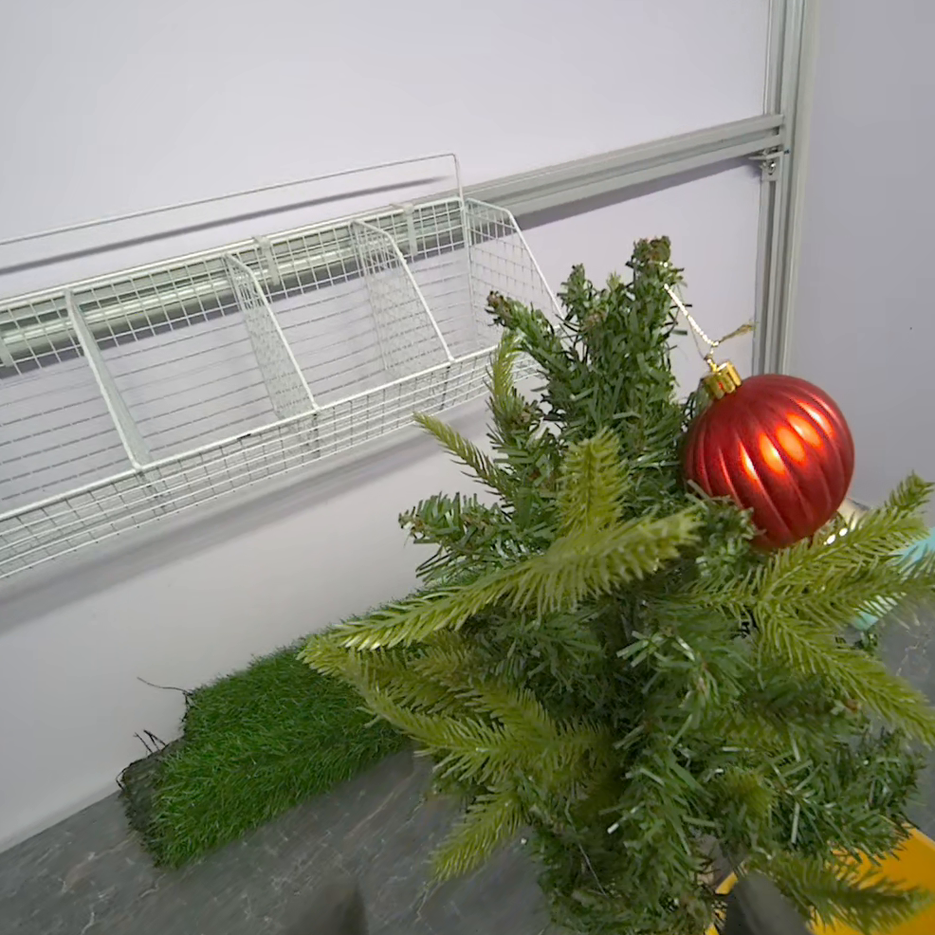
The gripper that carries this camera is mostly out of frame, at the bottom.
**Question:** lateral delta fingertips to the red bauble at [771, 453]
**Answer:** 7.8 centimeters right

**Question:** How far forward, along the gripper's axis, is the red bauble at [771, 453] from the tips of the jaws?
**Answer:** Around 13.5 centimeters

